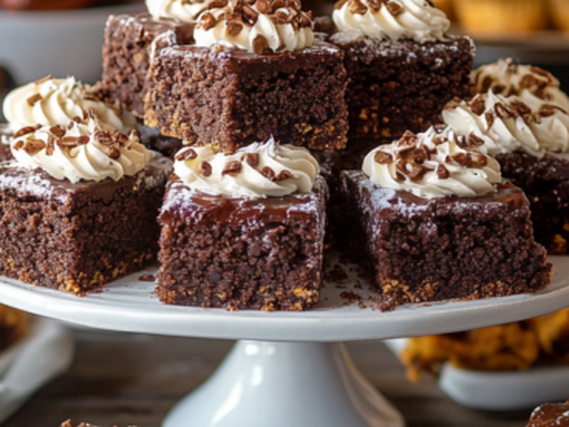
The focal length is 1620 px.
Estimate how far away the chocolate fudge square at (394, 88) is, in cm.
288.5
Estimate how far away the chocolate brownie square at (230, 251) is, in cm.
260.5
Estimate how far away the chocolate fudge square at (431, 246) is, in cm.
265.6
